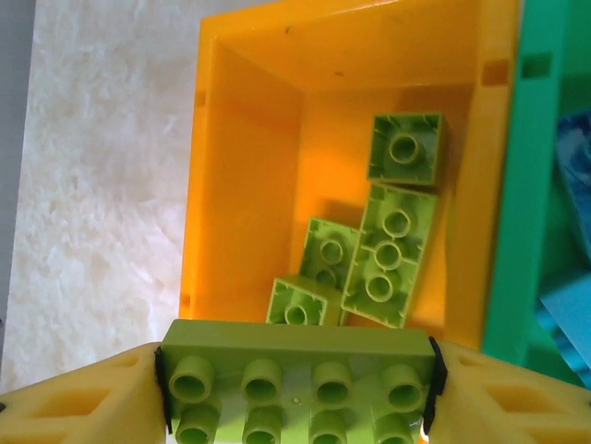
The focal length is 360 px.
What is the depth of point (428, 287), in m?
0.182
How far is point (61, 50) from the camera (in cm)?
35.5
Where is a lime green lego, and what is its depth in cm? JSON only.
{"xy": [249, 383], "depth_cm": 8.3}
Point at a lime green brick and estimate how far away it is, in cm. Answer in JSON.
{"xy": [409, 141], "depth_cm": 16.9}
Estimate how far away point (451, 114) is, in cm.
17.4
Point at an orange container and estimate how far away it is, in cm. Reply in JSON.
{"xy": [296, 74], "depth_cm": 18.2}
